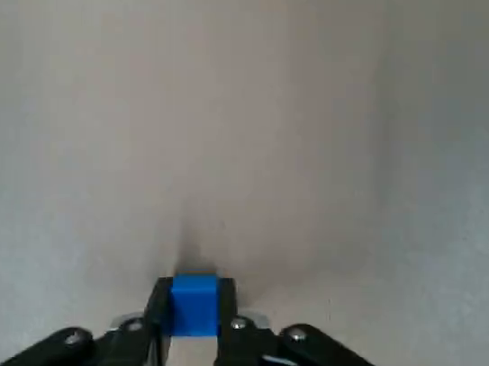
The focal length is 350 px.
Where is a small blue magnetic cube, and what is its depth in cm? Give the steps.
Position in the image: (194, 291)
Endpoints: (194, 275), (194, 335)
Span in the image = 335 - 275 = 60 px
Real span ≈ 2.4 cm
Depth = focal length * real span / span in the image = 350 * 2.4 / 60 = 14.0 cm
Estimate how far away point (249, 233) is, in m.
0.168
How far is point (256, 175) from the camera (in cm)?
16.8
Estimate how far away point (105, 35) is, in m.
0.168
